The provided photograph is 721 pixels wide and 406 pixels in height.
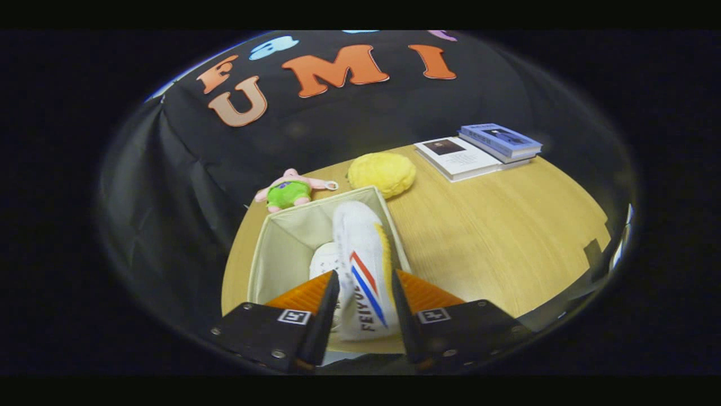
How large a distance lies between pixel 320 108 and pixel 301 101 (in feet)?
0.300

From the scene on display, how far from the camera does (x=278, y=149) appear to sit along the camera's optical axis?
74.1cm

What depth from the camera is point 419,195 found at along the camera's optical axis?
43.6 cm

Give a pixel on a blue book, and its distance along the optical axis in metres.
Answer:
(500, 140), 0.397 metres

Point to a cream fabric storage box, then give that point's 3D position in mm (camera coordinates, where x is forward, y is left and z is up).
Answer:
(281, 248), at (274, 137, -71)

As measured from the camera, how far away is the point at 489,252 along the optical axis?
0.272 meters

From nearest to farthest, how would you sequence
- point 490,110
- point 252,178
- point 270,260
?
point 270,260
point 490,110
point 252,178

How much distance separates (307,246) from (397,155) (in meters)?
0.320

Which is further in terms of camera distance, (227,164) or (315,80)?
(227,164)

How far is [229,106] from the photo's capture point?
0.514 m

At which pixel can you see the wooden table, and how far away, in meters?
(507, 237), 0.278 meters

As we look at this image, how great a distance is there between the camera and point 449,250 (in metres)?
0.305

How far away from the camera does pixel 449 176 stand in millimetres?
444

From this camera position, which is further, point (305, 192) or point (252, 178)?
point (252, 178)

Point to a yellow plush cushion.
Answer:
(382,173)

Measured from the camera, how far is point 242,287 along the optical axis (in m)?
0.362

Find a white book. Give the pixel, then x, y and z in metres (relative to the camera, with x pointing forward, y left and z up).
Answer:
[459, 158], at (0.471, -0.273, 0.175)

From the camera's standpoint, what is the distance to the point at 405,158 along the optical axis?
0.428 metres

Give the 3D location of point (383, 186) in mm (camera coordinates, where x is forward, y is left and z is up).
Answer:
(406, -40, 61)

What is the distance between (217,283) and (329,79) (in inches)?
49.31

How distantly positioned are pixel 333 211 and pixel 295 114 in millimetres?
621

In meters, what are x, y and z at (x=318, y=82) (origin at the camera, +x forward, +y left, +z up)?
(0.532, 0.183, 0.569)
